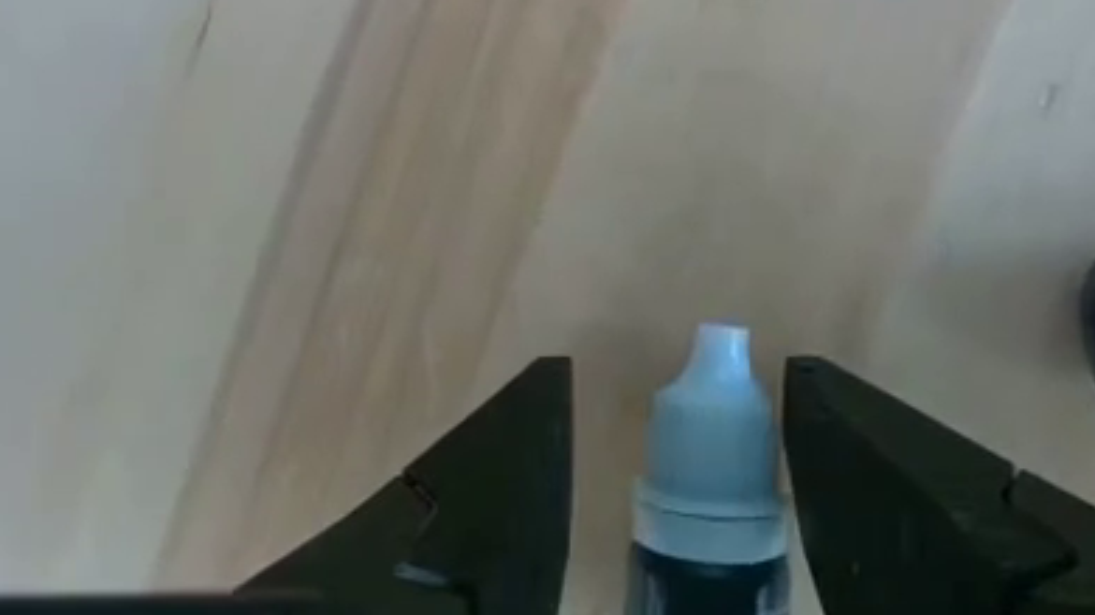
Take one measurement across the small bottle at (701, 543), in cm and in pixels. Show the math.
True span ≈ 1.6 cm
Edges: (634, 540), (783, 547)
Span in pixels = √((783 − 634)² + (547 − 540)²) = 149 px
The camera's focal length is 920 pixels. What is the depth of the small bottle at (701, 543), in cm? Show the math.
Distance = focal length × true span / span in pixels = 920 × 1.6 / 149 = 9.9 cm
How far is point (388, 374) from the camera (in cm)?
12.0
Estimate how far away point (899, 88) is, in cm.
11.3
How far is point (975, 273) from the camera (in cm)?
11.2
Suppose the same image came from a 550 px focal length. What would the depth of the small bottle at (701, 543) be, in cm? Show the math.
Distance = focal length × true span / span in pixels = 550 × 1.6 / 149 = 5.9 cm
